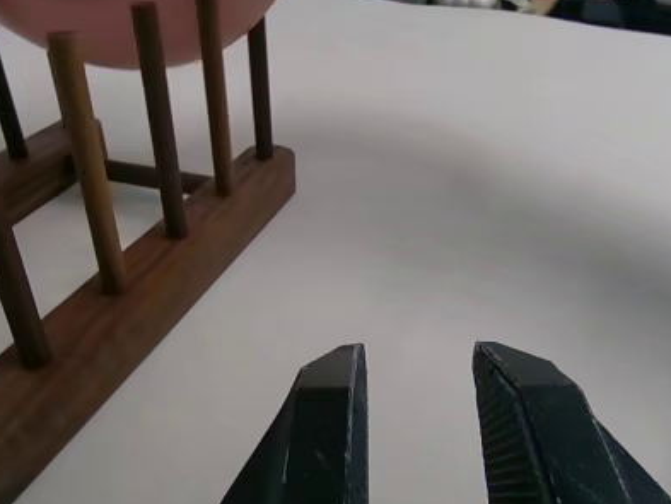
I need to know if the surface at <482, 398> is closer than 2.9 inches to the camera. Reply YES or NO.

NO.

I need to know if the surface at <625, 255> is closer than 30 inches to the camera. Reply YES or NO.

YES.

I need to know if the surface at <103, 282> is closer than 14 inches to the camera. Reply YES or NO.

YES.

I need to know if the surface at <204, 210> is closer than 8 inches to the camera. Reply YES or NO.

NO.

